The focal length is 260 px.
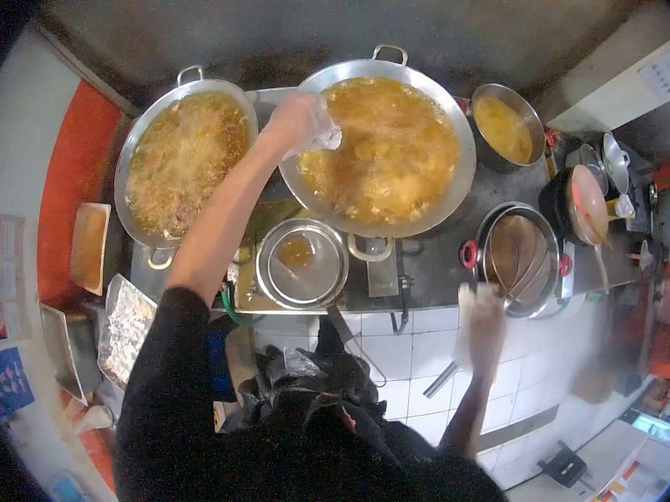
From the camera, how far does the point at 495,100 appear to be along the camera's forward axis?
0.74 m

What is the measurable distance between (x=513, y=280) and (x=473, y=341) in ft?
1.13

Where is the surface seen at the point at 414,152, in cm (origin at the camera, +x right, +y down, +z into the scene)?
(19.0, -23.8, 57.2)

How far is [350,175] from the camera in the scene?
1.866 feet

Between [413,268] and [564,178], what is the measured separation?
2.719 ft

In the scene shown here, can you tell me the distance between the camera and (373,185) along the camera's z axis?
1.863ft

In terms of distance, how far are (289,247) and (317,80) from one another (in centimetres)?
47.7

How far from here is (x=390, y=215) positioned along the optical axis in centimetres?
56.9

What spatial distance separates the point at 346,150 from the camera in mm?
570

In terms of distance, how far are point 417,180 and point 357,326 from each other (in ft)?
3.37

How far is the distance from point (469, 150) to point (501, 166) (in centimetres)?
36.1

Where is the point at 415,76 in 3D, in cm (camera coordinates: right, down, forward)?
(21.3, -48.1, 56.7)

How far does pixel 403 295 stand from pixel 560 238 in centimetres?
70.3

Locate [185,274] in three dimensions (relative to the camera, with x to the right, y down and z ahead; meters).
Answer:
(-0.169, 0.027, 0.256)

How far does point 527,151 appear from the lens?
757 millimetres

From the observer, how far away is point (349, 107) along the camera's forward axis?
0.58 metres

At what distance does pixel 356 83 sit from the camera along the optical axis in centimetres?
58.1

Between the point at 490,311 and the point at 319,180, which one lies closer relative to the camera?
the point at 490,311

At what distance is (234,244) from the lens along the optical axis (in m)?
0.32
